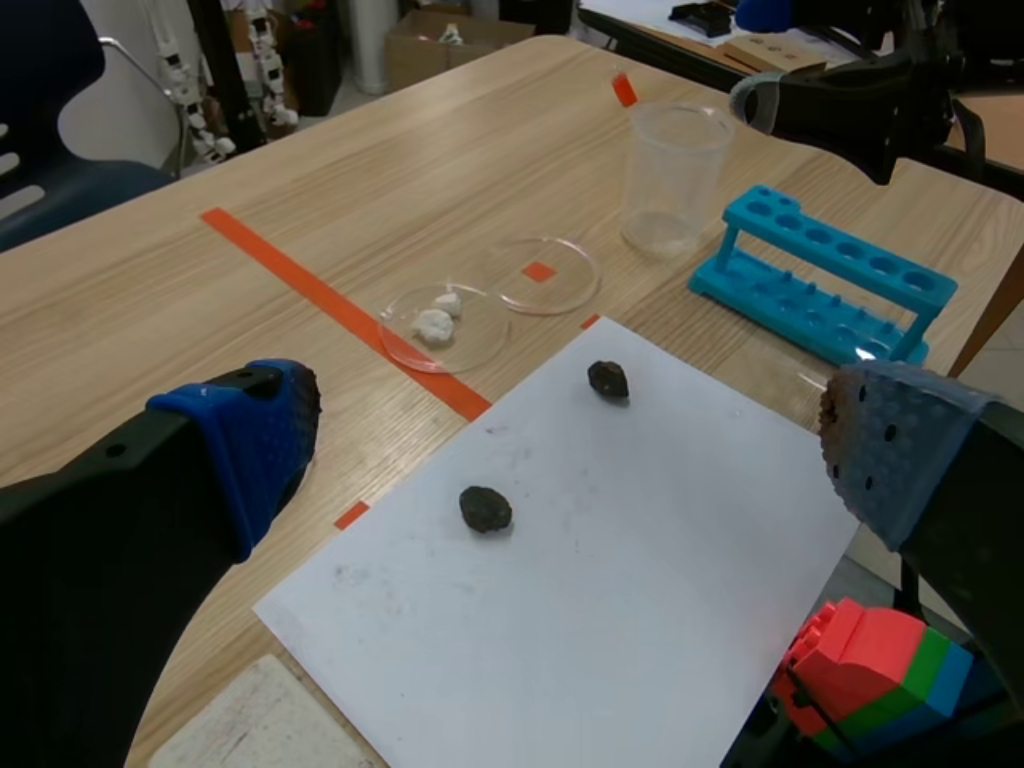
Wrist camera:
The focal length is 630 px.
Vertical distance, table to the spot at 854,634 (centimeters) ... 4.6
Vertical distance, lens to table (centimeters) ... 30.7
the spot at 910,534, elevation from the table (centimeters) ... 22.5
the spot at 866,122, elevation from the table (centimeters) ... 17.4
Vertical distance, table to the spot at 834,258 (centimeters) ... 7.5
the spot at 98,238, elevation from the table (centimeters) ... 0.0
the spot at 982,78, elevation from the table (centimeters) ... 19.4
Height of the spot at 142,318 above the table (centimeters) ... 0.0
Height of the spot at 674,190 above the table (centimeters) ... 6.3
